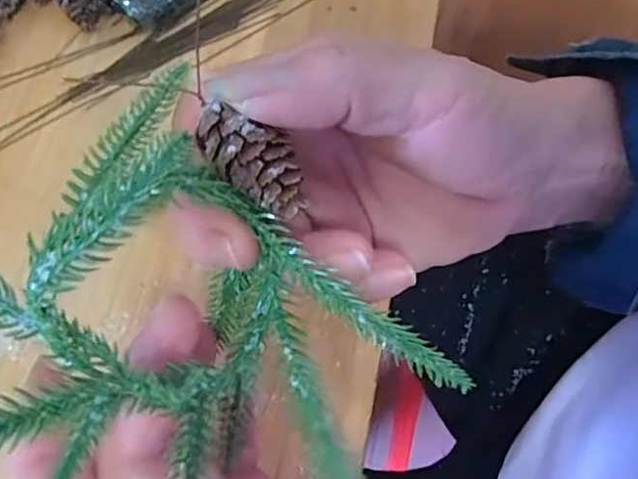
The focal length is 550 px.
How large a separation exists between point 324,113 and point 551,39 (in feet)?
1.481

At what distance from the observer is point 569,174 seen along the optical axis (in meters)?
0.198

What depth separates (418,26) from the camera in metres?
0.318

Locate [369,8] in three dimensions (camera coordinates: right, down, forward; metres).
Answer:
(0.029, -0.132, 0.319)

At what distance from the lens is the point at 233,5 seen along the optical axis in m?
0.315

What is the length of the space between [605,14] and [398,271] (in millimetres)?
435

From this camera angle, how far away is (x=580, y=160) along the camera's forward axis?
19.8 centimetres

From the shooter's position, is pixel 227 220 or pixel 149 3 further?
pixel 149 3

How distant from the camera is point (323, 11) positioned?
31.8 cm

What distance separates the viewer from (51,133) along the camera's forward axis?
11.28 inches

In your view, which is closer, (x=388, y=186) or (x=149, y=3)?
(x=388, y=186)

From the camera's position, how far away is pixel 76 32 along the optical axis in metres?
0.304

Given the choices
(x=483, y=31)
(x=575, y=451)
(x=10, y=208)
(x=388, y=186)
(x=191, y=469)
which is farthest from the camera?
(x=483, y=31)

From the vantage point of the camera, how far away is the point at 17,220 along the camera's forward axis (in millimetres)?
268

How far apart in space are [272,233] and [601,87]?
0.137 m

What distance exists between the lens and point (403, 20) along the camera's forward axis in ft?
1.051

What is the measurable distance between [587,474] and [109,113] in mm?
310

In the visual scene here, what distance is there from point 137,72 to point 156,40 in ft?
0.075

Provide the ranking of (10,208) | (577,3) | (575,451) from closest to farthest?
(10,208) → (575,451) → (577,3)

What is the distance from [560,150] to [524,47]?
38.7 centimetres

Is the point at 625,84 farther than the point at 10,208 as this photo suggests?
No

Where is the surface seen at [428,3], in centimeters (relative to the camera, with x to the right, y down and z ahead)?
(6.3, -13.6, 32.4)

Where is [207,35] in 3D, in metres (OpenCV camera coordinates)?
(-0.063, -0.115, 0.309)
